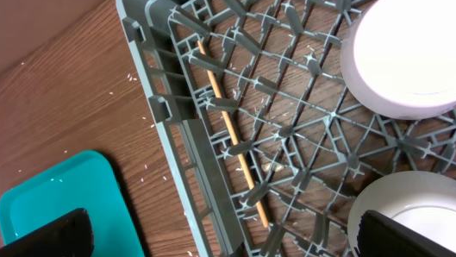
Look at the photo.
* **range to the grey dish rack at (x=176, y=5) from gripper tips:** 33.4 centimetres
* **range to the wooden stick from gripper tips:** 28.6 centimetres
